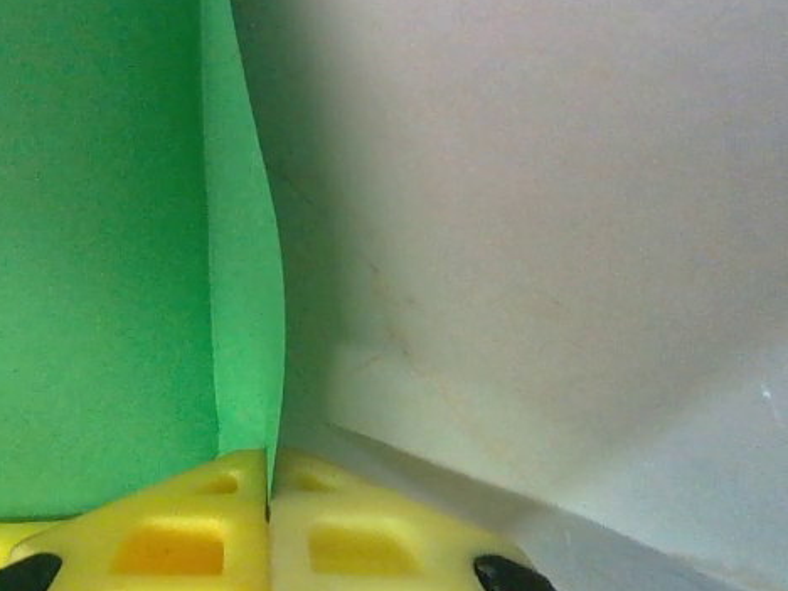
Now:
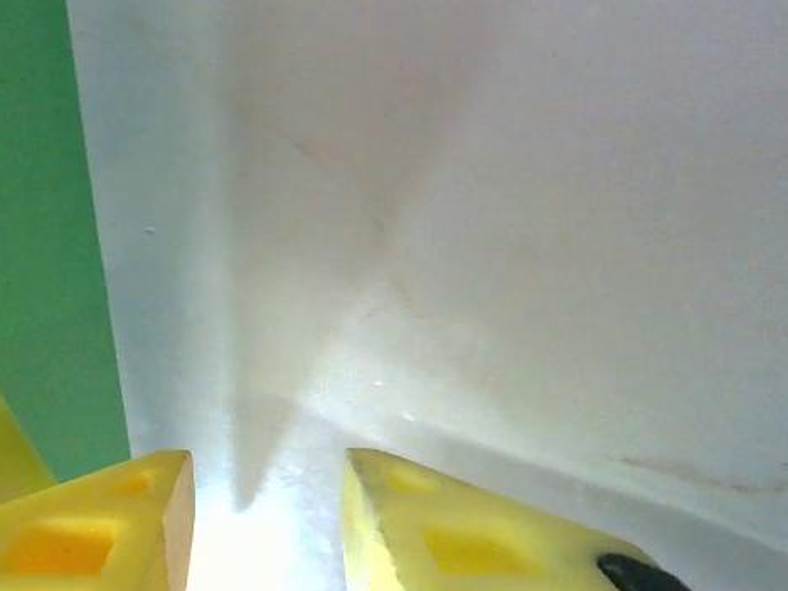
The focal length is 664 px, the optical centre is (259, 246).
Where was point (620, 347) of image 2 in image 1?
[673, 428]
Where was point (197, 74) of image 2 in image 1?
hidden
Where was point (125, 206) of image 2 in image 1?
hidden
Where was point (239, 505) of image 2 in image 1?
hidden
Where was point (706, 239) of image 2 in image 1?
out of view
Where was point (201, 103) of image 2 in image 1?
hidden
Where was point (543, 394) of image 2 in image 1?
[571, 471]
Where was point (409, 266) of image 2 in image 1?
[409, 315]
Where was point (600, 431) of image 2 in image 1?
[642, 519]
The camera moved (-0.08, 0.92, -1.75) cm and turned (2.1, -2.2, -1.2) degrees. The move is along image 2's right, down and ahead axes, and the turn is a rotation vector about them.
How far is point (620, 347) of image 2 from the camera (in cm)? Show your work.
Match in image 1: (673, 428)
Lens distortion: small
Corrected for the turn = (673, 428) rotated by (-2.1, 2.2, 1.2) degrees = (710, 469)
Disparity in y = 469 - 347 = 122 px
Pixels from centre = 469 - 246 = 223 px
Depth = (focal length · move down - pixels from centre · move ahead) / disparity = (664 · 0.92 - 223 · (-1.75)) / 122 = (610.88 - (-390.25)) / 122 = 1001.13 / 122 = 8.2 cm
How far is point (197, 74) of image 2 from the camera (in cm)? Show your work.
Match in image 1: hidden, so can't triangulate
Depth ≈ 11.9 cm
